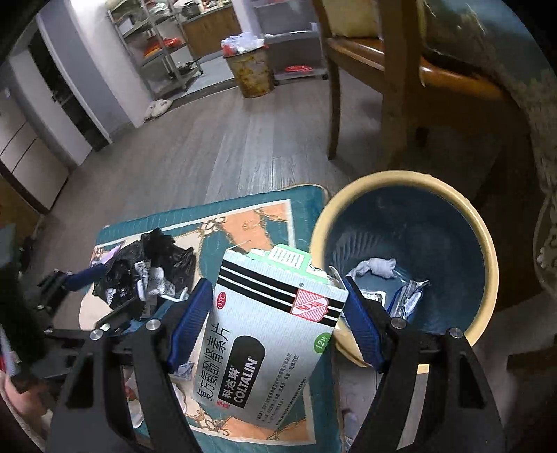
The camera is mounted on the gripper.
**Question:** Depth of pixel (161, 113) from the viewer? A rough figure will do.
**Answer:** 1342 mm.

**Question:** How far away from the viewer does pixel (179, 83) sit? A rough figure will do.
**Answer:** I'd say 1484 mm.

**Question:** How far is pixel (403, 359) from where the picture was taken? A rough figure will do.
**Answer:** Maybe 53 mm.

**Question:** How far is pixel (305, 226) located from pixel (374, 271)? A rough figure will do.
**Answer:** Around 255 mm.

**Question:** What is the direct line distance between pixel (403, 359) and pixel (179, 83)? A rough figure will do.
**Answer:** Looks like 2191 mm.

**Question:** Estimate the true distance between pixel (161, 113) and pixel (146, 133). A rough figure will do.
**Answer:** The distance is about 250 mm.

